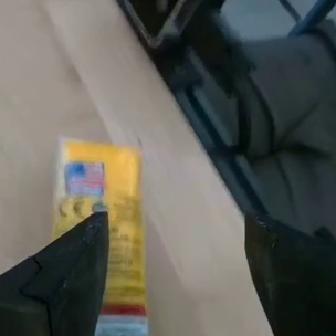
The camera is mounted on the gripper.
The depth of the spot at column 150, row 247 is 6.2in.
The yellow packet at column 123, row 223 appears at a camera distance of 5.1in.
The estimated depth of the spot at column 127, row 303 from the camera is 4.7in.
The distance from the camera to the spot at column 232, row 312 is 6.2in.
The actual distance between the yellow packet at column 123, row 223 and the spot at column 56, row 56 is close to 4.5in.
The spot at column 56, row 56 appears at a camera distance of 7.6in.
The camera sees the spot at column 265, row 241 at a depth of 3.6in.
